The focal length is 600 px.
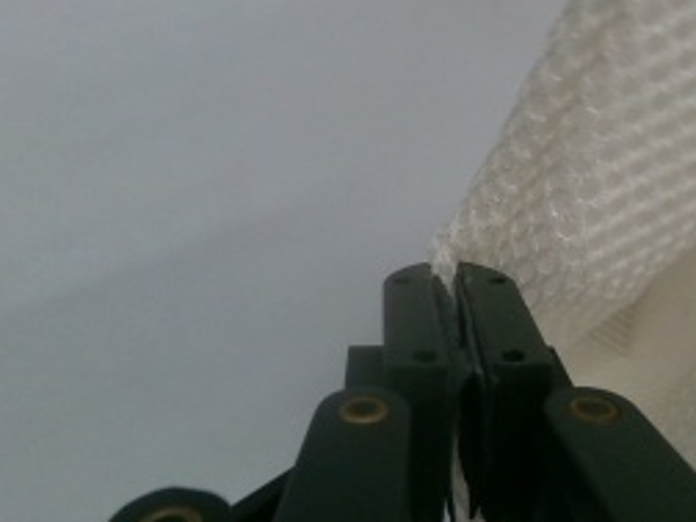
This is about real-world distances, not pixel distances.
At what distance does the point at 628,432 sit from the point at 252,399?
0.120m

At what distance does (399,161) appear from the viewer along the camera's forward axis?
0.697ft

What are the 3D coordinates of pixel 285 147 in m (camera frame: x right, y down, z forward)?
(-0.020, -0.038, 0.204)

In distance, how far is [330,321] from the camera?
0.184m

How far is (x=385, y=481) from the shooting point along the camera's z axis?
60 mm

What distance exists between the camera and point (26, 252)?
0.558ft

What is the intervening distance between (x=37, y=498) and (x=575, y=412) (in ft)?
0.437

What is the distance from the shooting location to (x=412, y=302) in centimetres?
9.6

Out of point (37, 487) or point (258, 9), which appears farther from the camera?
point (258, 9)

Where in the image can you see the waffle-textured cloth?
(689, 153)

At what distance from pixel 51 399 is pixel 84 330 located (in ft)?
0.064

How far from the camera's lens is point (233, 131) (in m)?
0.202

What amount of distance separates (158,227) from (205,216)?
0.014 m

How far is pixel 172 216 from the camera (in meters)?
0.185

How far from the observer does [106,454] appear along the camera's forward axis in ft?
0.505

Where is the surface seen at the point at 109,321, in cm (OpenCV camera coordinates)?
(-6.5, 1.7, 16.8)

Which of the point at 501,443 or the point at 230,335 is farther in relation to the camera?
the point at 230,335
